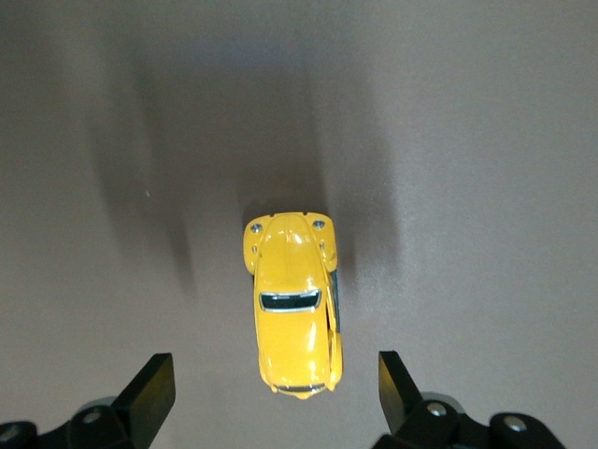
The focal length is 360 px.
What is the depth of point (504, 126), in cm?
17.1
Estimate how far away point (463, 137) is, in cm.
17.4
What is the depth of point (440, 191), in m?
0.18
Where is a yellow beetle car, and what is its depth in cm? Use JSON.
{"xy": [290, 247], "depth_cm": 15.6}
